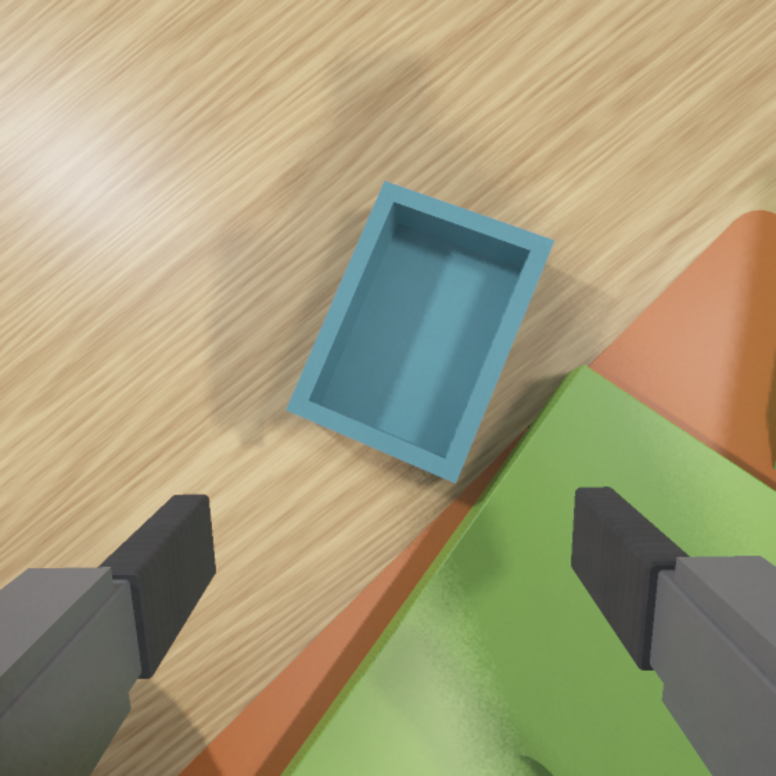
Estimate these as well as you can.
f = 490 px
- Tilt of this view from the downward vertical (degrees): 8 degrees
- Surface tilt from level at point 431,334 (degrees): 0 degrees
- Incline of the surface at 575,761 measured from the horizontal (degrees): 0 degrees
